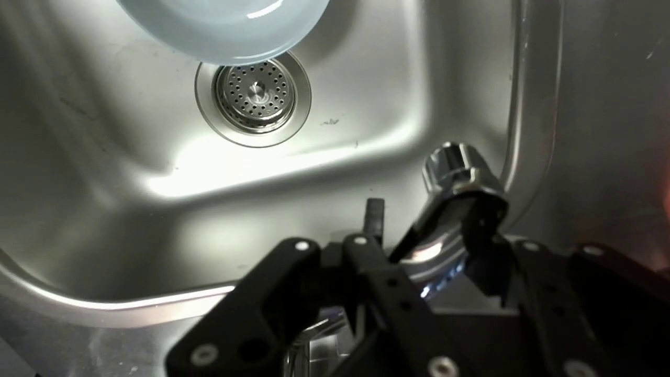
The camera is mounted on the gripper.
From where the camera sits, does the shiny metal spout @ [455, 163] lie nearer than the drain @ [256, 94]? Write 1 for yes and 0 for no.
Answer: 1
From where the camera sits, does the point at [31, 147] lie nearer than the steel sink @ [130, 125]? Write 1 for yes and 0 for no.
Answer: 1
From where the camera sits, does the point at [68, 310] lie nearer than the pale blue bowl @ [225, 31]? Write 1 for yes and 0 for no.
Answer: 1
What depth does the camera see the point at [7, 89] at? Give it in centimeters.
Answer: That's 35.2 centimeters.
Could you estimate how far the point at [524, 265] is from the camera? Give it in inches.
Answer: Roughly 4.3 inches from the viewpoint.
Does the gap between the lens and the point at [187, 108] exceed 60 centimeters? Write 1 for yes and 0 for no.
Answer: 0
